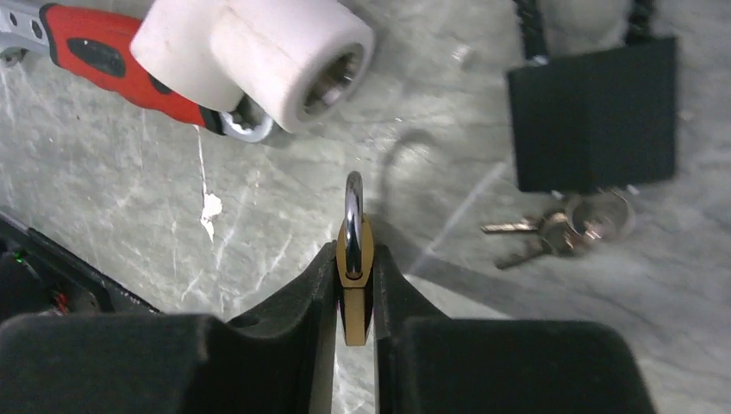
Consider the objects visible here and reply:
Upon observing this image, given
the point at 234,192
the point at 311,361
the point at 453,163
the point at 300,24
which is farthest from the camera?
the point at 234,192

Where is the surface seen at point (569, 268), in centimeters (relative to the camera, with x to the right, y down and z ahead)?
(6.3, 2.0, 11.8)

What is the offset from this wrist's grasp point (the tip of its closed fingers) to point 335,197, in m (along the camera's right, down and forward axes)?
(-0.009, -0.022, 0.003)

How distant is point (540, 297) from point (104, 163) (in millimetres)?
254

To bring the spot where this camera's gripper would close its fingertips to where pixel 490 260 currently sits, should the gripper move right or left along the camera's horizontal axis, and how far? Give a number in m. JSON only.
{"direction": "right", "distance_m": 0.047}

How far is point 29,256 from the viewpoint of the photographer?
345 millimetres

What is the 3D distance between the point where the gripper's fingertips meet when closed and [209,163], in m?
0.09

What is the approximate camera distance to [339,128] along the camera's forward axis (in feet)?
0.45

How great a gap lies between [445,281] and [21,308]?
395 mm

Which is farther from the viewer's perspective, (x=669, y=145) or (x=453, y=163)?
(x=453, y=163)

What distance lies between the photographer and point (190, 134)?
179 millimetres

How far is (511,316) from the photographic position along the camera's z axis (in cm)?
13.6

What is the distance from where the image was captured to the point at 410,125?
0.12 metres

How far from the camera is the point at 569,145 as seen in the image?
8.5cm

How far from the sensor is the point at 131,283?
11.52 inches

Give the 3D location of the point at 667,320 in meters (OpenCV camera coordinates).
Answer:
(0.088, 0.034, 0.111)

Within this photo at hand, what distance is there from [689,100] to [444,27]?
0.06 meters

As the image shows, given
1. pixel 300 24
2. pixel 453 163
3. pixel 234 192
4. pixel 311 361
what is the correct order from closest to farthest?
pixel 311 361 < pixel 300 24 < pixel 453 163 < pixel 234 192

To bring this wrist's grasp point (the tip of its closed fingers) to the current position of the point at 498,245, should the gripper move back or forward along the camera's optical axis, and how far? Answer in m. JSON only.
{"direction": "back", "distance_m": 0.023}

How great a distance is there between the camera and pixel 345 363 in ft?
0.65

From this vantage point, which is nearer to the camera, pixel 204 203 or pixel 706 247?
pixel 706 247

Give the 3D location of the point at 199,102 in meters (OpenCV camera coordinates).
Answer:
(-0.053, -0.031, 0.113)

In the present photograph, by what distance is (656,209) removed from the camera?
0.327ft

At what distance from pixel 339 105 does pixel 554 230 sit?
8.0 cm

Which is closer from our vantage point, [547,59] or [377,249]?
[547,59]

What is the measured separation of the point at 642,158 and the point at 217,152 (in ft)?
0.53

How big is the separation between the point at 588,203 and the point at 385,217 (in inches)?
2.71
